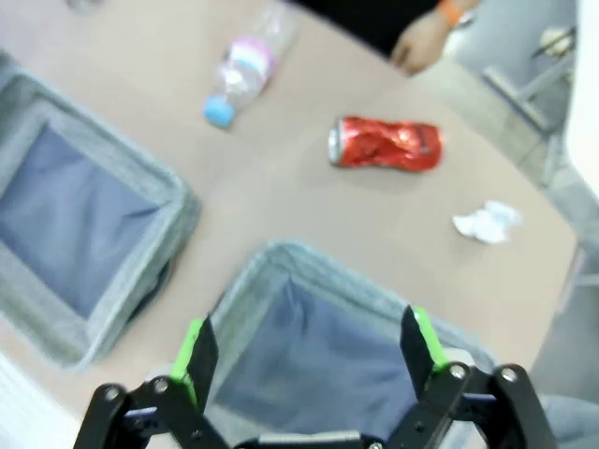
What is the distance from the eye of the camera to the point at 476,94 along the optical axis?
4.871 feet

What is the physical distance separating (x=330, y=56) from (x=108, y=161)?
0.301m

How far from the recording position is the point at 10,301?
27.8 cm

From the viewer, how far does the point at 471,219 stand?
1.277 ft

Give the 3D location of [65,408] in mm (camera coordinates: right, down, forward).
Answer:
(-275, 210, 305)

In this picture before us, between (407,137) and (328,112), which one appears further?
(328,112)

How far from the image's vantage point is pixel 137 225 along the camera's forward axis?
340mm

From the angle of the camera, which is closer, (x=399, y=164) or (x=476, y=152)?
(x=399, y=164)

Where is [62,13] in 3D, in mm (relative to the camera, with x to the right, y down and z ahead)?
(-364, -342, 361)

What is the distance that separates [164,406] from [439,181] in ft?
1.308

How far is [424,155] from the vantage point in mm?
354

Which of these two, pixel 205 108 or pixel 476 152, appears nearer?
pixel 205 108

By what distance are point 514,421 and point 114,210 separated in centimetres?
38.0

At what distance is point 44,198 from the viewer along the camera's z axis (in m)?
0.327

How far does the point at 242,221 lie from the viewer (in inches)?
14.25

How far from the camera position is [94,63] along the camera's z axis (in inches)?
14.13

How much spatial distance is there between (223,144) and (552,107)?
209.9 cm

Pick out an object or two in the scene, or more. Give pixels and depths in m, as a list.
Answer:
- red can [384, 144]: 0.350 m
